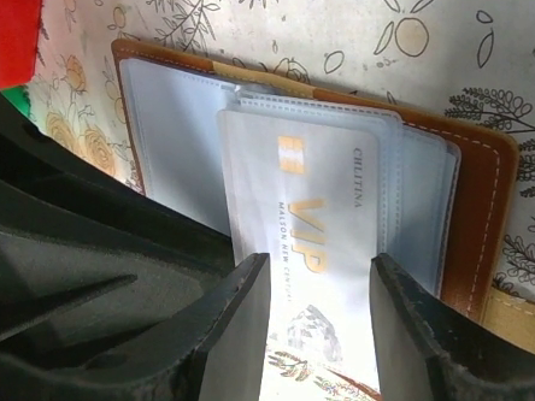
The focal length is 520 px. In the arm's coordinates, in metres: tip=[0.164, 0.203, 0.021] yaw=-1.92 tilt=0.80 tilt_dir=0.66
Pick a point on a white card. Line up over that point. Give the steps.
White card: pixel (300, 166)
Going straight down, the gripper lands at: (340, 249)
Gap right in the picture ≈ -0.013 m
Gap up in the picture ≈ 0.024 m
Picture right, in the arm's axes = (cos(yaw), sin(yaw)) = (cos(-1.92), sin(-1.92)) = (-0.342, -0.940)
Picture up, in the arm's axes = (-sin(yaw), cos(yaw)) = (0.940, -0.342)
Move = gap right × picture right + gap up × picture up = -0.013 × (-0.342, -0.940) + 0.024 × (0.940, -0.342) = (0.027, 0.004) m
Goal = tip + move = (0.164, 0.203) + (0.027, 0.004) = (0.191, 0.207) m
Distance to move = √(0.027² + 0.004²) = 0.027 m
Lined up before moving (within 0.02 m)? 0.027 ≥ 0.02, so no
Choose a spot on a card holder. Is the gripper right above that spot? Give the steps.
Card holder: pixel (513, 317)
Going straight down, the gripper lands at: (340, 249)
Gap right in the picture ≈ 0.050 m
Gap up in the picture ≈ -0.004 m
Picture right, in the arm's axes = (cos(yaw), sin(yaw)) = (cos(-1.92), sin(-1.92)) = (-0.342, -0.940)
Picture up, in the arm's axes = (-sin(yaw), cos(yaw)) = (0.940, -0.342)
Move = gap right × picture right + gap up × picture up = 0.050 × (-0.342, -0.940) + (-0.004) × (0.940, -0.342) = (-0.021, -0.046) m
Goal = tip + move = (0.164, 0.203) + (-0.021, -0.046) = (0.143, 0.157) m
Distance to move = √((-0.021)² + (-0.046)²) = 0.051 m
Lined up (within 0.02 m)? 0.051 ≥ 0.02, so no
